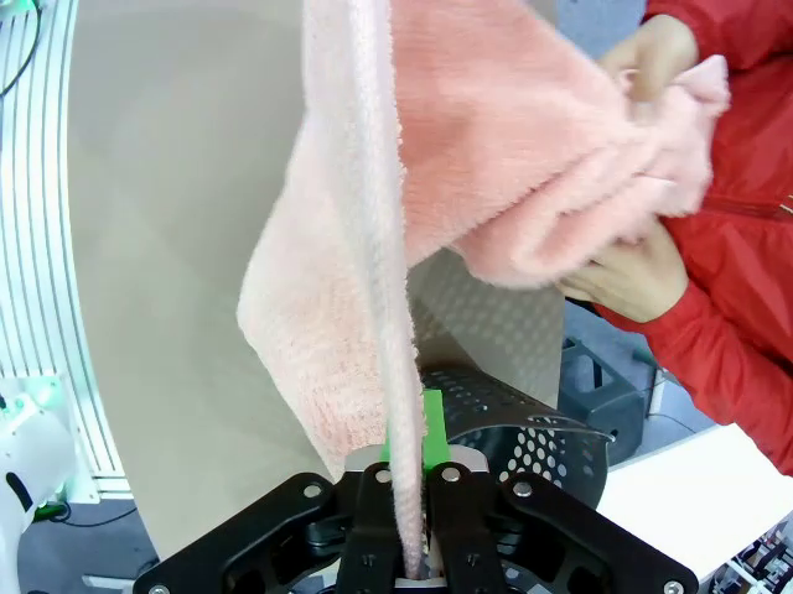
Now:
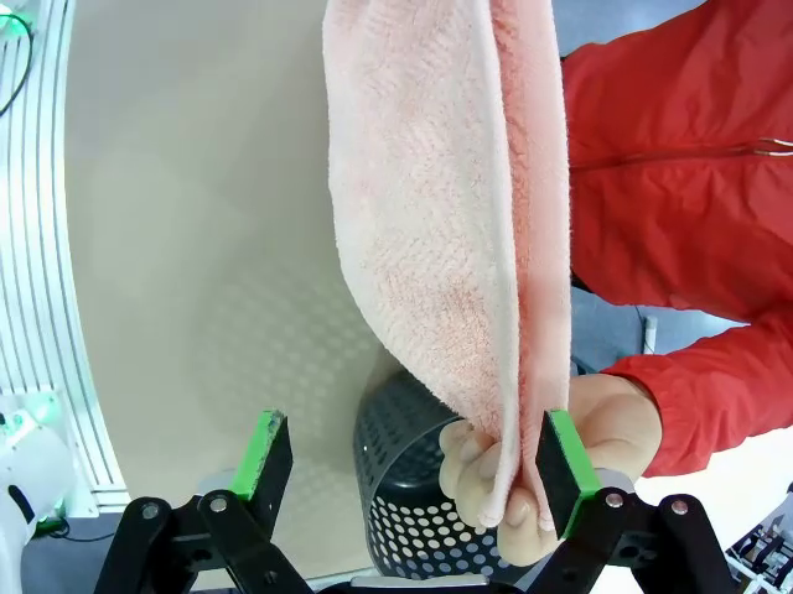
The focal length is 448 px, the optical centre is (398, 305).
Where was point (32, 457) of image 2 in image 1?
[33, 443]
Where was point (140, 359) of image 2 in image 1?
[141, 350]
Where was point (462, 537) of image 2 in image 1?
hidden
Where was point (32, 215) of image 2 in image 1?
[37, 198]
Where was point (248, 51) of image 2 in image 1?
[259, 31]
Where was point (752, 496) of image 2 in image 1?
[760, 506]
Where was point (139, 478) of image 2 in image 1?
[139, 469]
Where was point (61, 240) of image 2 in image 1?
[65, 223]
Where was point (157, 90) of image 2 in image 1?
[164, 71]
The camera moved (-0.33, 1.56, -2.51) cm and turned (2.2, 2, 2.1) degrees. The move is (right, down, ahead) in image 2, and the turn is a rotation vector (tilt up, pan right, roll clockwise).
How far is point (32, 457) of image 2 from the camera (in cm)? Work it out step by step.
In image 1: (33, 443)
Lens distortion: too large to triangulate
Depth ≈ 48.5 cm
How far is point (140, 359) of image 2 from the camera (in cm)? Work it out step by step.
In image 1: (141, 350)
Lens distortion: too large to triangulate
Depth ≈ 47.1 cm
